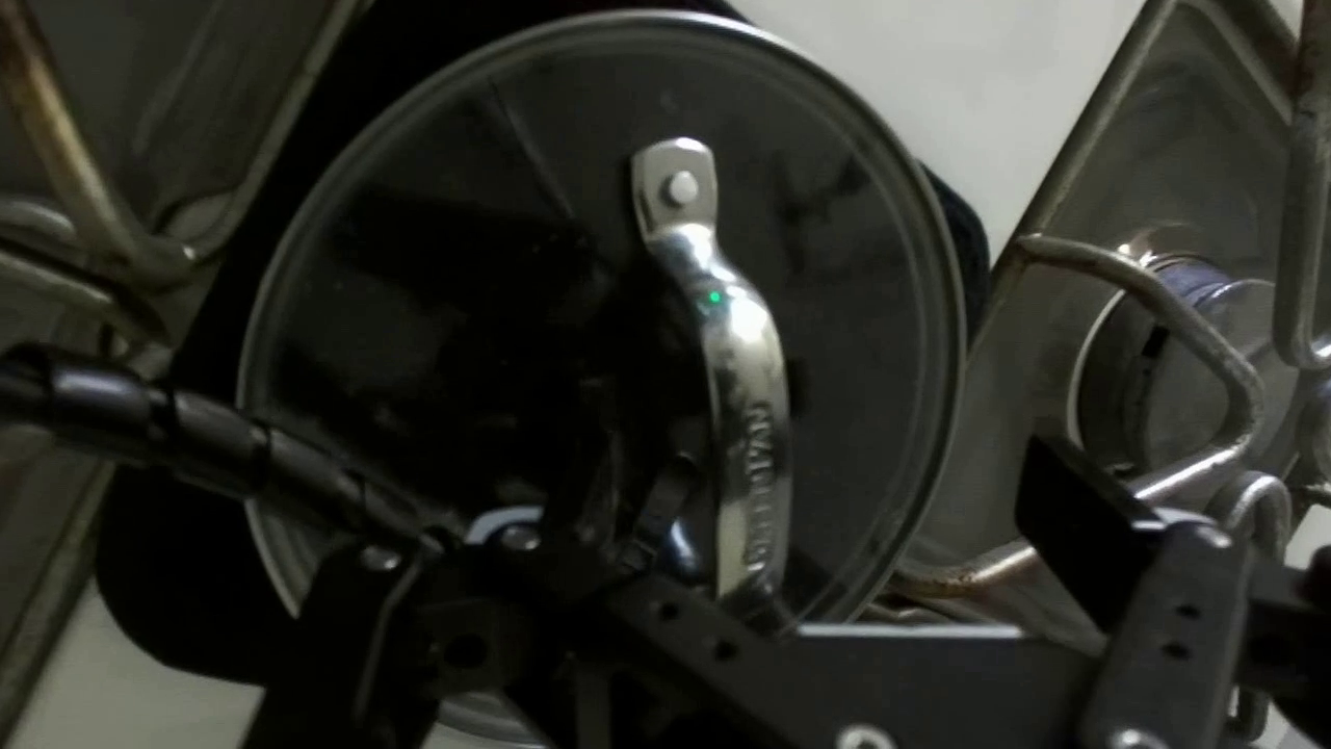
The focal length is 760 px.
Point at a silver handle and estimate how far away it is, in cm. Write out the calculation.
Position in the image: (672, 164)
Opposite edges: (677, 138), (775, 589)
Apparent span = √((775 - 677)² + (589 - 138)²) = 462 px
True span ≈ 8.6 cm
Depth = focal length · true span / apparent span = 760 · 8.6 / 462 = 14.1 cm
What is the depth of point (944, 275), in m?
0.193
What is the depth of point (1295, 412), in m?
0.280
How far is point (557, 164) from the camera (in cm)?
15.2
